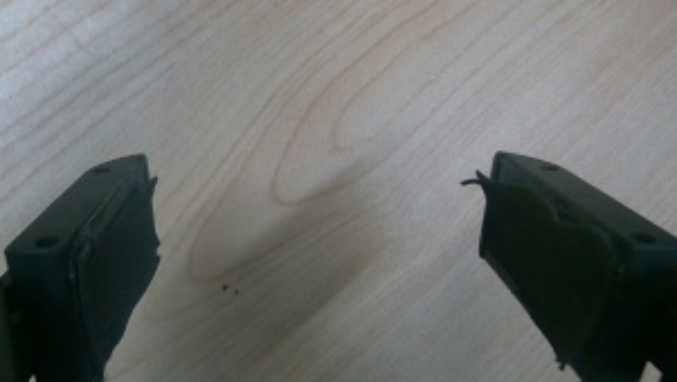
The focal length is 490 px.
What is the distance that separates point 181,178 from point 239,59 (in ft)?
0.117

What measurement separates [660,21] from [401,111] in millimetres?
88

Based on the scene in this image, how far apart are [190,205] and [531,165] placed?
8.1 cm

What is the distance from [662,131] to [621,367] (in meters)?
0.107

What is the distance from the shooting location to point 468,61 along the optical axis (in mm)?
145

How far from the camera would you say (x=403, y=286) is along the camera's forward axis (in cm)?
13.9

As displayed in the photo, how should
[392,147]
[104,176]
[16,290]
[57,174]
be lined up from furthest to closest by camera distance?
[392,147]
[57,174]
[104,176]
[16,290]

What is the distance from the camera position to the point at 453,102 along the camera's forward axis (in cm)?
14.3

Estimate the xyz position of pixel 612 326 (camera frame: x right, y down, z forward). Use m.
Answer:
(0.040, 0.020, 0.076)

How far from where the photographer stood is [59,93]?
118 mm

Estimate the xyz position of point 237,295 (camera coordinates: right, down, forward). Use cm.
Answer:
(-2.7, 2.8, 12.8)

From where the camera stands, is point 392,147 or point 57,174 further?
point 392,147

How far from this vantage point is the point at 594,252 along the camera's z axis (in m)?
0.076

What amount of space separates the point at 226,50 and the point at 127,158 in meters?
0.047

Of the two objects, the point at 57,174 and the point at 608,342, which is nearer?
the point at 608,342

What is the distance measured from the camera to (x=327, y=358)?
0.133 m

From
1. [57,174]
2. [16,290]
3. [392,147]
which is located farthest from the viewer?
[392,147]

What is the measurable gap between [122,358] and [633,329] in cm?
11.1

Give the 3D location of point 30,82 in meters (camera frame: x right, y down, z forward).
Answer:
(-0.079, -0.028, 0.117)

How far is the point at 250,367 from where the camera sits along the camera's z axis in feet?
0.421

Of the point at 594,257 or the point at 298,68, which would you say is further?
the point at 298,68

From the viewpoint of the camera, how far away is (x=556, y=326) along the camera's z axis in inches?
3.37

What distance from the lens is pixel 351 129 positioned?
13.6 centimetres
